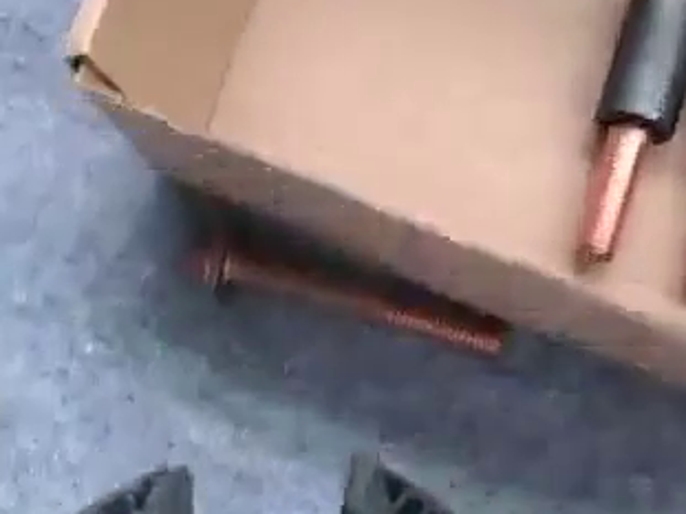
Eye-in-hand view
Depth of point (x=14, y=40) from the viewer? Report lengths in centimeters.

27.3 centimeters

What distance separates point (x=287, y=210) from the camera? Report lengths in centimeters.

21.4 centimeters

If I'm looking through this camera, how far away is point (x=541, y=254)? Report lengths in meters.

0.233 meters

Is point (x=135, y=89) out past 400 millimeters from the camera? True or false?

false

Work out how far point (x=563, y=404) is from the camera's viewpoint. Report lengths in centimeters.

22.5 centimeters

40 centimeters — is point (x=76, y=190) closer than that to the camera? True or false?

true

